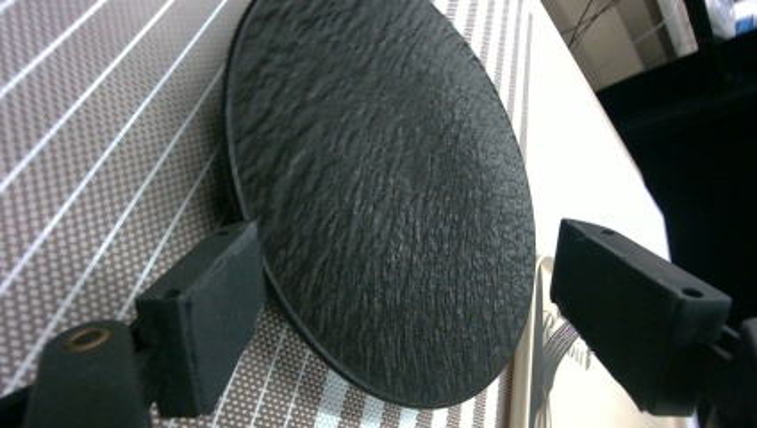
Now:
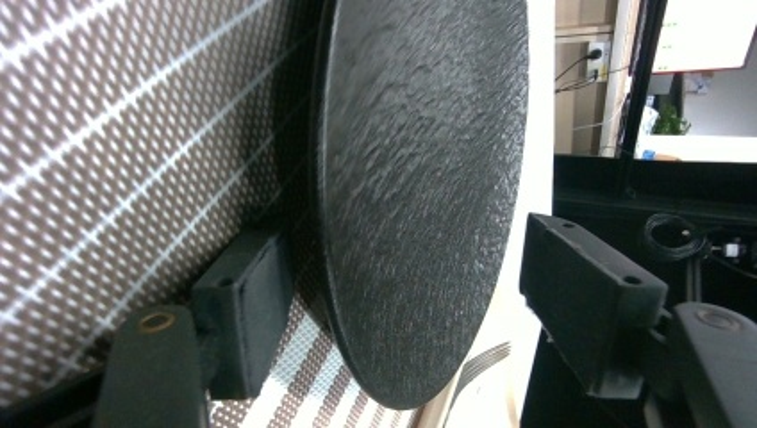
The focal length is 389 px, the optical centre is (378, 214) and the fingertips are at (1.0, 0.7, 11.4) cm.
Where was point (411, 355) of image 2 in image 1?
[445, 358]
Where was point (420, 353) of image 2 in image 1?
[457, 354]
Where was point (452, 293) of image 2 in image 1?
[484, 289]
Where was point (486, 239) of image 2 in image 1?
[507, 226]
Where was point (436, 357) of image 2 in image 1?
[480, 351]
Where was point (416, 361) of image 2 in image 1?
[453, 361]
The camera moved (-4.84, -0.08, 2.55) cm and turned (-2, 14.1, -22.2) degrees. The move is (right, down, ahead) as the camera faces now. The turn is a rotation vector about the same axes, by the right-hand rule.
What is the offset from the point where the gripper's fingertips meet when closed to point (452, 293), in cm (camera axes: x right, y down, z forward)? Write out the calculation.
In image 1: (484, 289)
Lens distortion: small
Corrected for the turn = (484, 289) rotated by (2, -14.1, 22.2) degrees = (356, 289)
Disparity in x = 356 - 452 = -96 px
Pixels from centre = 356 - 378 = -22 px
Depth = (focal length * move right - pixels from centre * move ahead) / disparity = (389 * (-4.84) - (-22) * 2.55) / (-96) = (-1882.76 - (-56.1)) / (-96) = -1826.66 / (-96) = 19.0 cm
Right of the camera = (x - centre x) * depth / focal length = (452 - 378) * 19.0 / 389 = 3.6 cm
Down from the camera = (y - centre y) * depth / focal length = (293 - 214) * 19.0 / 389 = 3.9 cm
Offset = (right, down, depth) - fingertips = (3.6, 3.9, 19.0) - (1.0, 0.7, 11.4) = (2.6, 3.2, 7.6) cm
Between the fingers? no
